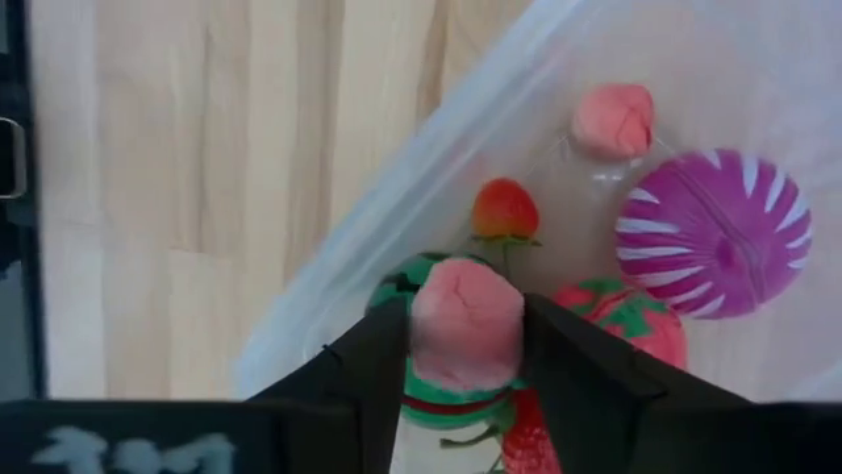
**With pixel columns counted from the left edge, is the pink berry at (615, 120)'s column minus the centre column negative or positive?**
Positive.

**If the pink berry at (615, 120) slid sideways at a constant speed, which way, right or left, would get it out of the photo later?**
Left.

